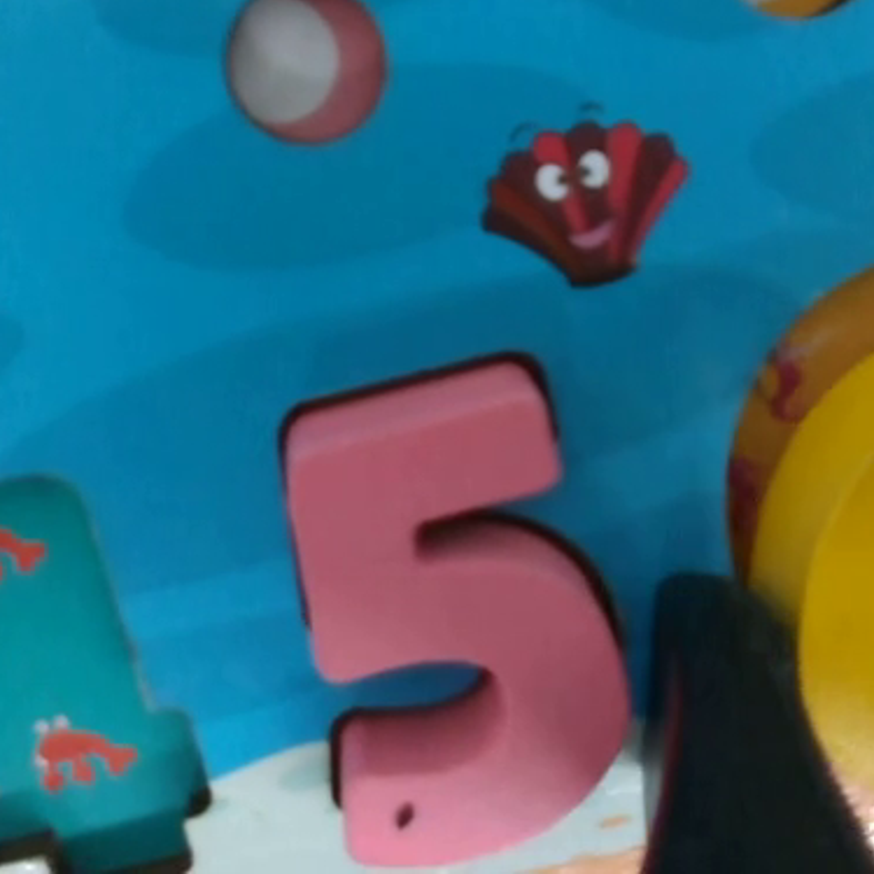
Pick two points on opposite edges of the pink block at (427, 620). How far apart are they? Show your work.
Physical span ≈ 2.3 cm
Edge pixels: (314, 640), (594, 591)
Span in the image = √((594 - 314)² + (640 - 591)²) = 284 px
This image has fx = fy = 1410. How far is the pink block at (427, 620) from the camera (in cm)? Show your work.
Distance = focal length · physical span / span in the image = 1410 · 2.3 / 284 = 11.4 cm
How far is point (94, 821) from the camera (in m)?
0.124
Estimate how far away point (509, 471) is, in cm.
11.1
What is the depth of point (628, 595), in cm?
12.1
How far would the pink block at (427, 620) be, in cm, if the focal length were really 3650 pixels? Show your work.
Distance = focal length · physical span / span in the image = 3650 · 2.3 / 284 = 29.6 cm
